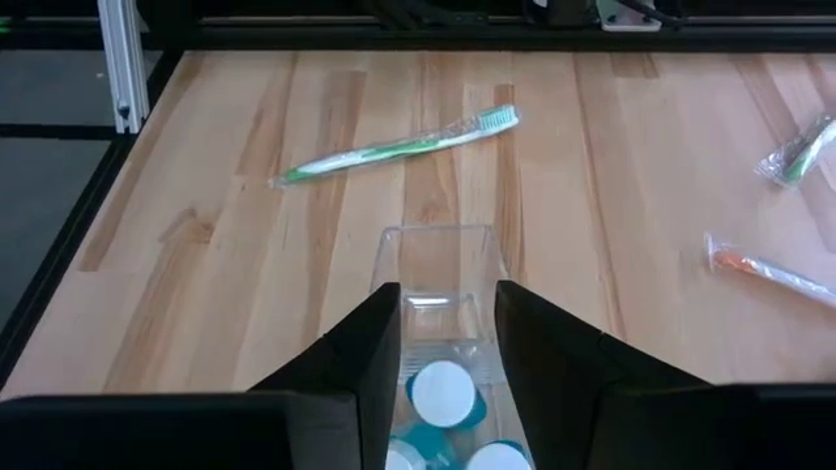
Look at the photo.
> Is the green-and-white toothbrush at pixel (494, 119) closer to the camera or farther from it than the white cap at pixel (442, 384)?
Farther
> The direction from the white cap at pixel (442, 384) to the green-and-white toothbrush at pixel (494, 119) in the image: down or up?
Up
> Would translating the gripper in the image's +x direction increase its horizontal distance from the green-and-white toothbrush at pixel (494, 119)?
Nope
